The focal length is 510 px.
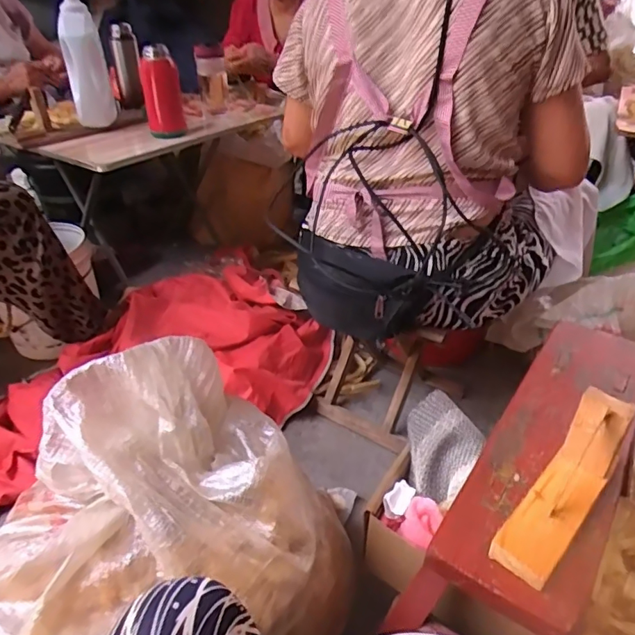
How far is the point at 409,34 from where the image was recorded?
2.164ft

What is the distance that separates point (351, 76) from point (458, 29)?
152mm

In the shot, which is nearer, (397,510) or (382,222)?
(397,510)

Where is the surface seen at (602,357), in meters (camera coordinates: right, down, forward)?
(0.332, 0.046, 0.594)

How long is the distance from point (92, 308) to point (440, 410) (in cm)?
82.3

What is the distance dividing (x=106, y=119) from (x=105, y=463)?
0.908m

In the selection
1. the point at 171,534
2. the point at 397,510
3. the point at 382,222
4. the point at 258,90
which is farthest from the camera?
the point at 258,90

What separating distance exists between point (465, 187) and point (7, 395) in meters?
0.944

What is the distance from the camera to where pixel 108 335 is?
1.140m

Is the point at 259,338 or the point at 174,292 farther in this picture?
the point at 174,292

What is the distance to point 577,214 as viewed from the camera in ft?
3.004

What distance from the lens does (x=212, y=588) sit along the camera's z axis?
0.396m

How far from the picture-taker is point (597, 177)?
4.433 ft

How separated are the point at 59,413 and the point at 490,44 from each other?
656mm

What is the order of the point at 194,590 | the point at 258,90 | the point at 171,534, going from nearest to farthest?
the point at 194,590
the point at 171,534
the point at 258,90

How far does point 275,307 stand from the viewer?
3.645 ft

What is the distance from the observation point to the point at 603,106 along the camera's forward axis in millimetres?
1339

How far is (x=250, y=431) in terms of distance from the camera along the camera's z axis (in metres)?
0.588

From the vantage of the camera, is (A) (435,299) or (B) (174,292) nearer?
(A) (435,299)

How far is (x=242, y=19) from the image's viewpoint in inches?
57.09

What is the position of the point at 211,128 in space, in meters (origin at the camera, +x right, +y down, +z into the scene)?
(-0.252, -0.451, 1.216)

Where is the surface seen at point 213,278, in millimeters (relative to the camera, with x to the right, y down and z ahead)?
(-249, -92, 1222)

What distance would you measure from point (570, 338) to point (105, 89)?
1042 millimetres
